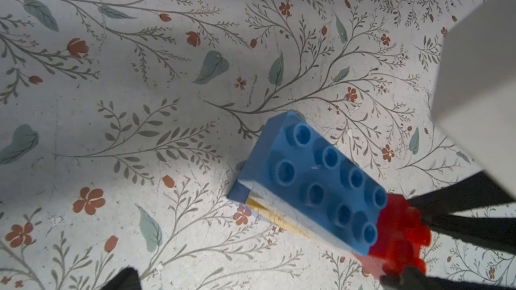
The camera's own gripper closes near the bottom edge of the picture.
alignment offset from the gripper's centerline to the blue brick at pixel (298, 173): 13 mm to the right, 25 mm up
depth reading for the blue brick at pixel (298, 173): 107 mm
